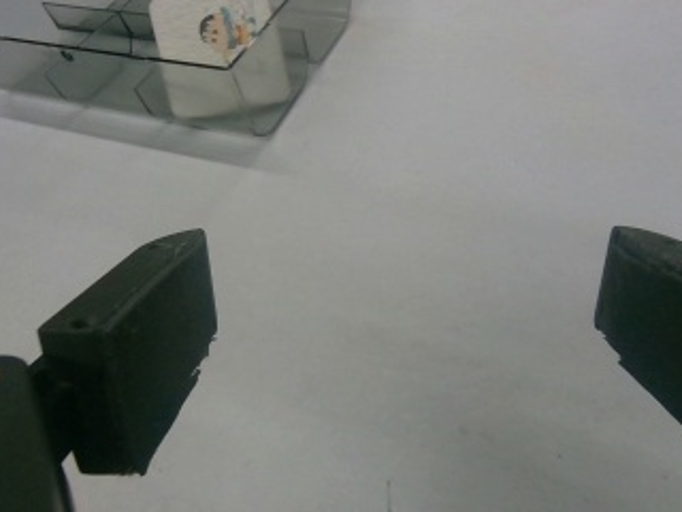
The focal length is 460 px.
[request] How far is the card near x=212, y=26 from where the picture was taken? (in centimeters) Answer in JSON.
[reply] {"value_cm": 22.6}
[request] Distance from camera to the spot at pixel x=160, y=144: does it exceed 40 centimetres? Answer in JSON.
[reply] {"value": false}
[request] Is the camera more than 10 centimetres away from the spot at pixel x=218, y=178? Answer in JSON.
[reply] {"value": true}
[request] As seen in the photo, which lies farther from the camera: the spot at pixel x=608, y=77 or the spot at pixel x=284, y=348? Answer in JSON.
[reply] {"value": "spot at pixel x=608, y=77"}
